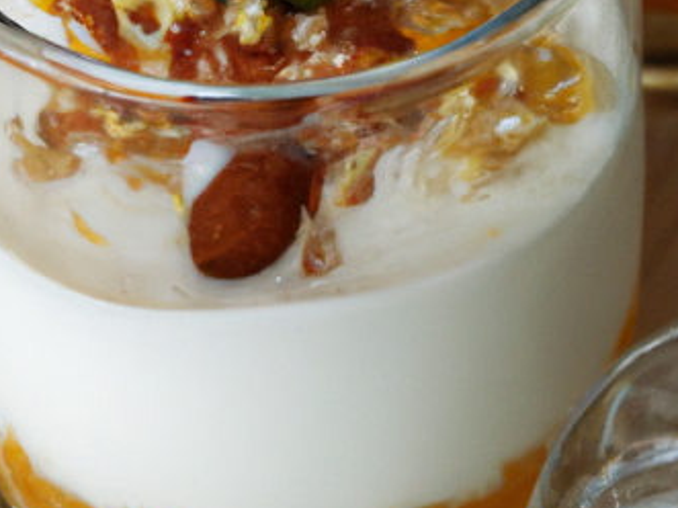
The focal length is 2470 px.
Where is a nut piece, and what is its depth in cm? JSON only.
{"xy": [250, 212], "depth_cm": 20.2}
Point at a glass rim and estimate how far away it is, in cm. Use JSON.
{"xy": [250, 93], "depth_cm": 19.2}
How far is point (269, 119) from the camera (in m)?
0.195
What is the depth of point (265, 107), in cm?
19.3
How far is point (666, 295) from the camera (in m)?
0.274
